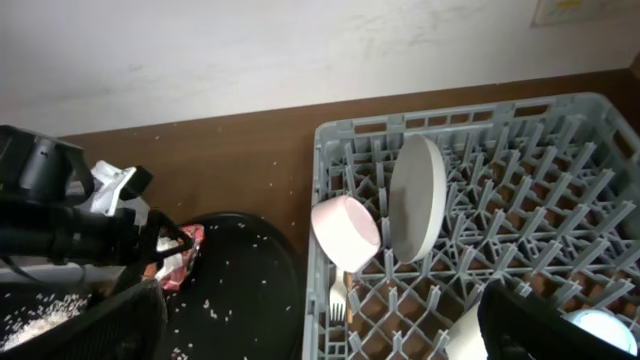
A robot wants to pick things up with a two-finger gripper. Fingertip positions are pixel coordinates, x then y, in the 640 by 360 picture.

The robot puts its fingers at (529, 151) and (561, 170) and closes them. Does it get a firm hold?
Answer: Yes

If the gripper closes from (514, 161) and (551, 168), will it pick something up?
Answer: No

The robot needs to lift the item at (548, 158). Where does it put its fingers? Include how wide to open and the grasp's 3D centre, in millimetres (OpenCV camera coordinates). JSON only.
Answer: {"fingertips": [[535, 158], [558, 163]], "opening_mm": 34, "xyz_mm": [387, -32, 542]}

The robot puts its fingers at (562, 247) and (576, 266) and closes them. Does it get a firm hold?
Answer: No

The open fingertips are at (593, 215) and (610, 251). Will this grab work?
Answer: No

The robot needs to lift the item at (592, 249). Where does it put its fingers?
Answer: [[578, 240], [605, 263]]

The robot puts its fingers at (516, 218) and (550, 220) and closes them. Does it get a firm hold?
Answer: Yes

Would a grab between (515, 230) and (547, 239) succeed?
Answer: No

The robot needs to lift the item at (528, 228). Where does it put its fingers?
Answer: [[515, 215], [552, 228]]

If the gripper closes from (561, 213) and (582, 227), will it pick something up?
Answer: Yes

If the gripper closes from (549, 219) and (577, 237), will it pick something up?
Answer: No

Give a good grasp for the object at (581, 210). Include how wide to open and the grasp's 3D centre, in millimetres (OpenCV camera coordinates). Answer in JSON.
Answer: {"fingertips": [[559, 213], [586, 227]], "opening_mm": 36, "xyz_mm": [376, 61, 474]}

